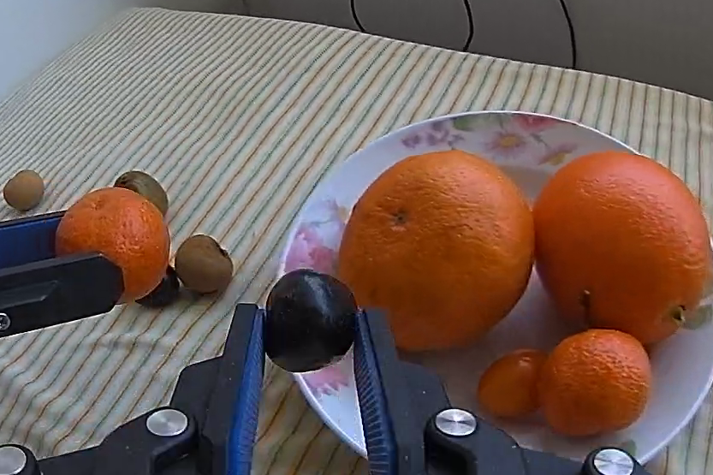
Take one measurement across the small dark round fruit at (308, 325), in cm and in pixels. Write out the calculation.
True size: about 2.4 cm
Endpoints: (305, 373), (313, 271)
Size in the image = sqrt((313 - 305)^2 + (373 - 271)^2) = 102 px
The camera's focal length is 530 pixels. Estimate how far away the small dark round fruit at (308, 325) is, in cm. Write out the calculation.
Depth = focal length * true size / size in the image = 530 * 2.4 / 102 = 12.5 cm
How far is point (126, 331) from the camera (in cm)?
23.2
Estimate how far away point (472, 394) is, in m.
0.176
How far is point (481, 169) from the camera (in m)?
0.173
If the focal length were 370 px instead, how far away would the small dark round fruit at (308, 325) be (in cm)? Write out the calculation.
Depth = focal length * true size / size in the image = 370 * 2.4 / 102 = 8.7 cm
